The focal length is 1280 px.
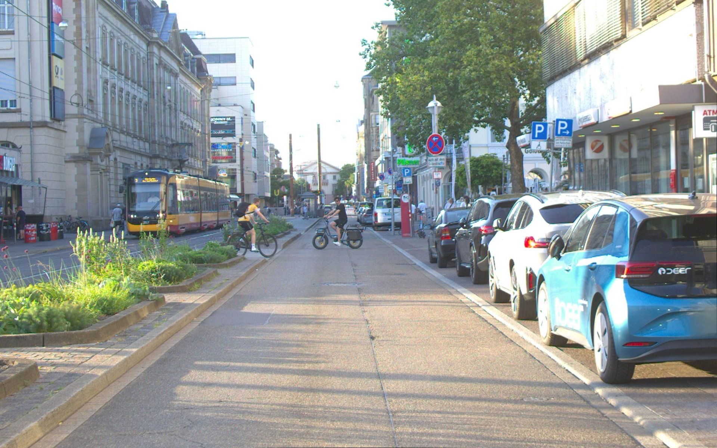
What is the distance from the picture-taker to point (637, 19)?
95.8 ft

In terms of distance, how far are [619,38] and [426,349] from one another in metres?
18.9

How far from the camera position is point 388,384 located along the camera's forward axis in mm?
10912

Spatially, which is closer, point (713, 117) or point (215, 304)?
point (215, 304)

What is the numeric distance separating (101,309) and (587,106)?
2282 centimetres

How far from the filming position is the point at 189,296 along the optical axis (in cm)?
2000

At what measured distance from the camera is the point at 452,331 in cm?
1532

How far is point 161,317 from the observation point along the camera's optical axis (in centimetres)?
1645

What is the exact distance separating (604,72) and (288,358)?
2192 cm

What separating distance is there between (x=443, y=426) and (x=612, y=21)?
2391 cm

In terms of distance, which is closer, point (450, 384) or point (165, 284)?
point (450, 384)

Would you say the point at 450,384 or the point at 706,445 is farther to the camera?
the point at 450,384

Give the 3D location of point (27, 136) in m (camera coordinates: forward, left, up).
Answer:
(79.10, 20.33, 5.07)

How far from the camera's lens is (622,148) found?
1313 inches

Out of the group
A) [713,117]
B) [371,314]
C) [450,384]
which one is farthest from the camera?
[713,117]

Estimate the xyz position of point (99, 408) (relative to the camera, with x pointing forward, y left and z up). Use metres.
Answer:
(9.59, 1.92, -1.41)

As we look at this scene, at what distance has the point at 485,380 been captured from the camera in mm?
11149

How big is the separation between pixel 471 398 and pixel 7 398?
11.8 feet

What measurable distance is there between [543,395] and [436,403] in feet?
3.06

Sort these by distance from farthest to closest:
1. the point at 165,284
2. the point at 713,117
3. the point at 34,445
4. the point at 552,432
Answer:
the point at 713,117
the point at 165,284
the point at 552,432
the point at 34,445

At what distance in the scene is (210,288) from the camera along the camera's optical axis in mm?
22201

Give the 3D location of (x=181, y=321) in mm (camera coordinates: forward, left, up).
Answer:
(15738, 2150, -1245)

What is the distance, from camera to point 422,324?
53.3 feet
